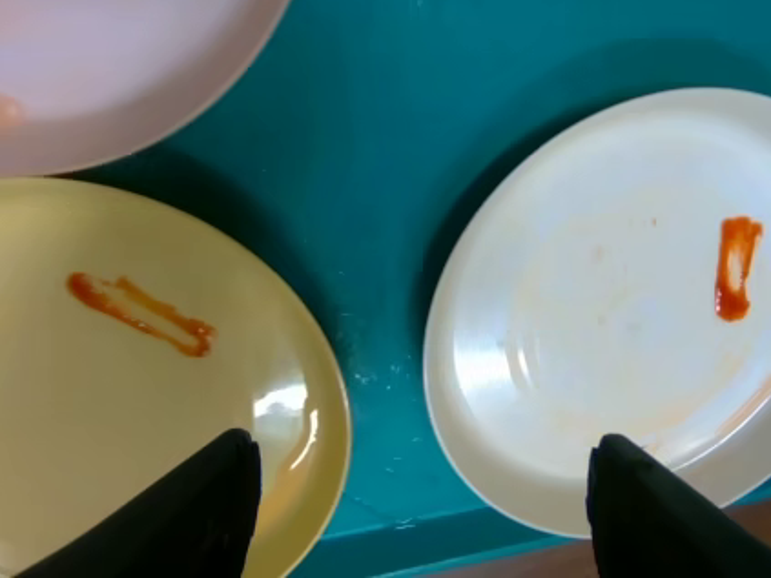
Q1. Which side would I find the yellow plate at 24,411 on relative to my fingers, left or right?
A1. left

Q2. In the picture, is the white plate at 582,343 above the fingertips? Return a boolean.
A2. true

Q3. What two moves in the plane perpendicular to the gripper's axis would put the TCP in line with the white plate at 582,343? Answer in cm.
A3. right 6.4 centimeters, down 6.6 centimeters

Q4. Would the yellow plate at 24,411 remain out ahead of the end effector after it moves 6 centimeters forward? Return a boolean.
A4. true

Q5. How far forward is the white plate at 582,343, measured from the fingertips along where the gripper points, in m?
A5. about 0.127 meters

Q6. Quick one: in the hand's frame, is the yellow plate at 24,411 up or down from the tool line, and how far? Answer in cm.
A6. down 7.1 centimeters

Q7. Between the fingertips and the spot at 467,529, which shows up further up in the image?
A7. the fingertips

